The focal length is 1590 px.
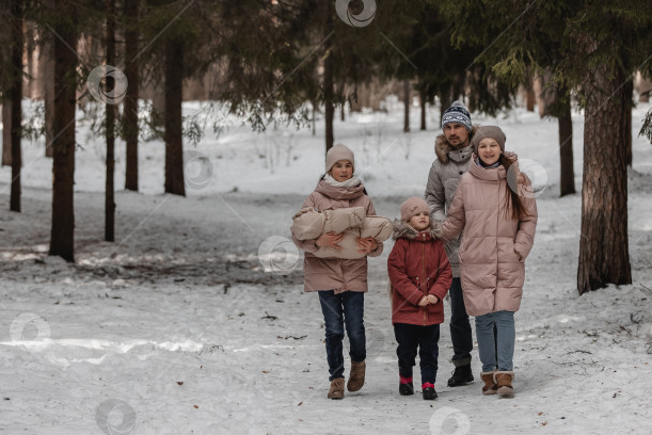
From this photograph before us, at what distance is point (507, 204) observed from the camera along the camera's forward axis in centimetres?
1184

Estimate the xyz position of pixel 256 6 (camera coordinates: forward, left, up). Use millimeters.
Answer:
(26079, 1137, 3454)

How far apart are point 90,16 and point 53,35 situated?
4.67 feet

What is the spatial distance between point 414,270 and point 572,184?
29.5 meters

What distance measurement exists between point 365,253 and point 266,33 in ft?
48.3

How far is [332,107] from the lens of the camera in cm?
3546

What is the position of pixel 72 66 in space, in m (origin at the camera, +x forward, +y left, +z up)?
(22.54, 3.59, 2.14)

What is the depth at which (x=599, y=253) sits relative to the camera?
1970 cm

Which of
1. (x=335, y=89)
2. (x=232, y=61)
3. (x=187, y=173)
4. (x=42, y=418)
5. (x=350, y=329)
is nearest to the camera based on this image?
(x=42, y=418)

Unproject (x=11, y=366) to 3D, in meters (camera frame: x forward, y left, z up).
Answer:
(12.50, 2.46, -1.16)

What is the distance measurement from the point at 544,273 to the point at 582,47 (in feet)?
25.5

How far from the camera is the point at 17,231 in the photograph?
28759mm

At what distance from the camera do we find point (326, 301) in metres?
12.4

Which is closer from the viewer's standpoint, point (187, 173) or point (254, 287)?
point (254, 287)

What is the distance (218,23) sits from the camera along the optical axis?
2607 centimetres

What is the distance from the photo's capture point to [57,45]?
2337 cm

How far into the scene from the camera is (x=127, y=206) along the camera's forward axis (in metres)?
36.1

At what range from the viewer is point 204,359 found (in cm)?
1438

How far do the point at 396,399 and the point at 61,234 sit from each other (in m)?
12.7

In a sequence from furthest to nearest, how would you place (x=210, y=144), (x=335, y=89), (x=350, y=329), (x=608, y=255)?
(x=210, y=144) → (x=335, y=89) → (x=608, y=255) → (x=350, y=329)

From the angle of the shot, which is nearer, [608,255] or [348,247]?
[348,247]

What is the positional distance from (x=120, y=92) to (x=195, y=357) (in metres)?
10.5

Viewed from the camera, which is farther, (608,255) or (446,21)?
(446,21)
